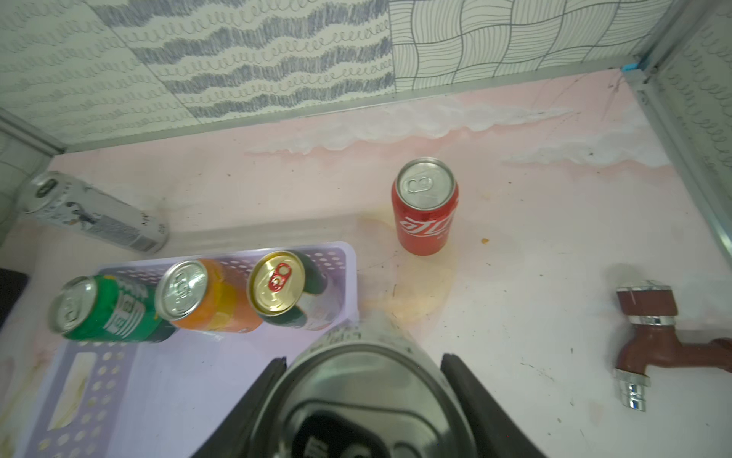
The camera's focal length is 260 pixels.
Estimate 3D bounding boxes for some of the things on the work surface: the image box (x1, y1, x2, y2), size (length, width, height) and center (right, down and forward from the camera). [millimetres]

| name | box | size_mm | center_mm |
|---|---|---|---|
| red soda can | [392, 157, 459, 256] | [63, 57, 114] | [64, -11, 289] |

